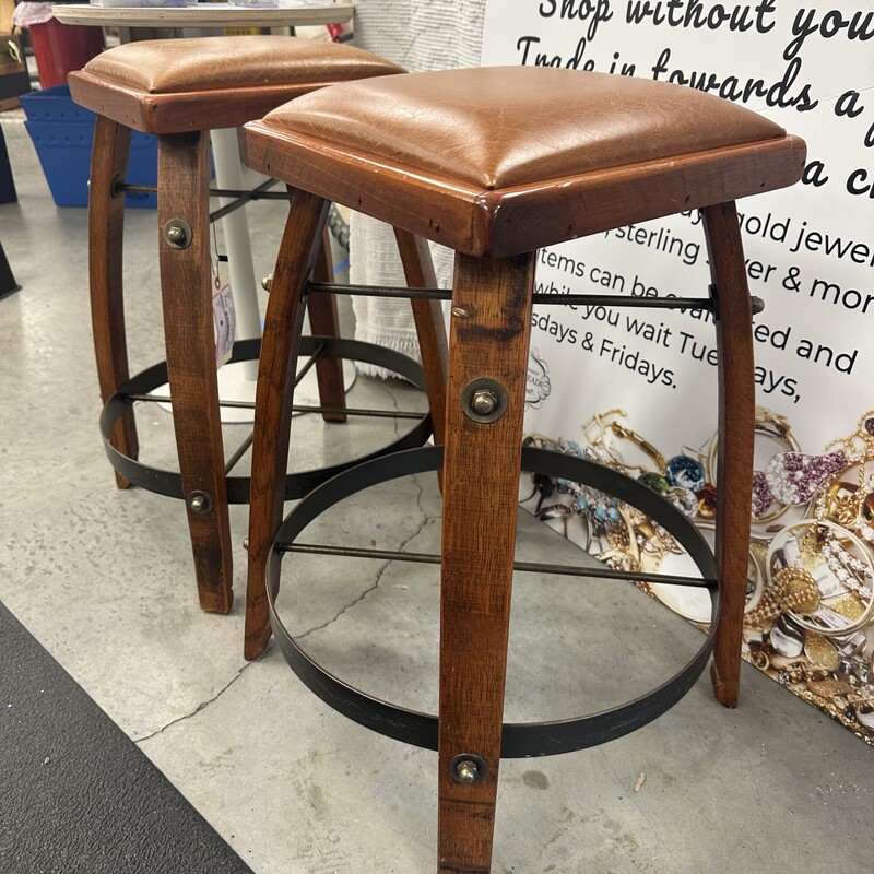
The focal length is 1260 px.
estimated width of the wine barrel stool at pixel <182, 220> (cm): 37.3
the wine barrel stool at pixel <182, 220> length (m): 0.655
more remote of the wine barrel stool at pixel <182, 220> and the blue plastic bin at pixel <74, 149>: blue plastic bin
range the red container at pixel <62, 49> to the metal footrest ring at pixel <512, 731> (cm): 299.4
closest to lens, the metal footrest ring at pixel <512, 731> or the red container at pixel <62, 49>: metal footrest ring
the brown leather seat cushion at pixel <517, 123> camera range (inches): 41.5
